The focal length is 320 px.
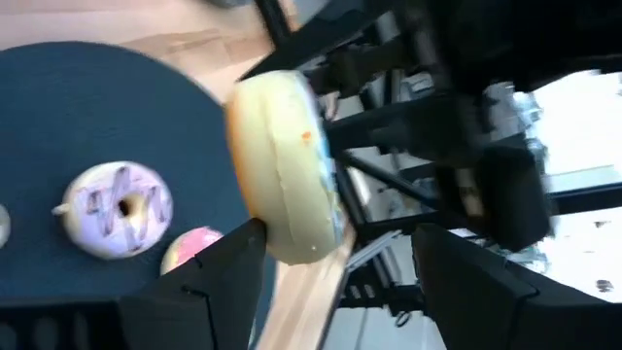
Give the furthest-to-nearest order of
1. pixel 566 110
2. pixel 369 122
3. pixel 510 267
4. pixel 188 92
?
pixel 566 110 → pixel 188 92 → pixel 369 122 → pixel 510 267

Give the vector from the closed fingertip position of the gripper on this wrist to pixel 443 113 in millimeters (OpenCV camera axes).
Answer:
(40, -44, 10)

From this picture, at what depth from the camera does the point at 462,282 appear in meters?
0.075

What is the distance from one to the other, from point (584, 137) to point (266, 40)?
11.978ft

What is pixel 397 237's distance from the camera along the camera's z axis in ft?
2.381

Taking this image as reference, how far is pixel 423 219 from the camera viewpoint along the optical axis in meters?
0.699

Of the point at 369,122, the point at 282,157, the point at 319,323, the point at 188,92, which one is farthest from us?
the point at 319,323

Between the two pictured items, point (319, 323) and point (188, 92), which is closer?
point (188, 92)

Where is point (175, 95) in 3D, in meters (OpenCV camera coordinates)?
(-0.162, -0.097, 0.368)

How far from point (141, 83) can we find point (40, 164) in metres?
0.132

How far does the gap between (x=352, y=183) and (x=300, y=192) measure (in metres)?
0.672

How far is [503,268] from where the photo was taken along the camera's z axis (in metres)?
0.070

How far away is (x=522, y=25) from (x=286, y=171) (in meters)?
0.098

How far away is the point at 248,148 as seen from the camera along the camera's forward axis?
0.100 m

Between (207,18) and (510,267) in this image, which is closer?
(510,267)

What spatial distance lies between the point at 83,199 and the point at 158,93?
6.13 inches

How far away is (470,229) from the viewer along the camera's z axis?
155 millimetres

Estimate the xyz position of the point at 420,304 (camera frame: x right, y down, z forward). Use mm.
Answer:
(281, 333, 825)

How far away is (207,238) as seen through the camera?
13.10 inches

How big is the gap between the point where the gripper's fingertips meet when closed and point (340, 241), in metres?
0.004

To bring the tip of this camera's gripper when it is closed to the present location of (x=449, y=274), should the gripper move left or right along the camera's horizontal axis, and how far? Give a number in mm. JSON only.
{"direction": "right", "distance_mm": 25}

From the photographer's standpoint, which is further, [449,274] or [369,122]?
[369,122]

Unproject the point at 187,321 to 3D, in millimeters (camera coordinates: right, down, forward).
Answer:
(-20, 22, 49)

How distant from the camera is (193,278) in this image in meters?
0.063

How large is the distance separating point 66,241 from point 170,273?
0.792 feet

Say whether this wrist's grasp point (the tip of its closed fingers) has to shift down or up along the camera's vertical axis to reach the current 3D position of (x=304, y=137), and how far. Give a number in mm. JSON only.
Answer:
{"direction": "up", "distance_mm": 32}

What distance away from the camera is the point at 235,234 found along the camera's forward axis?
88 mm
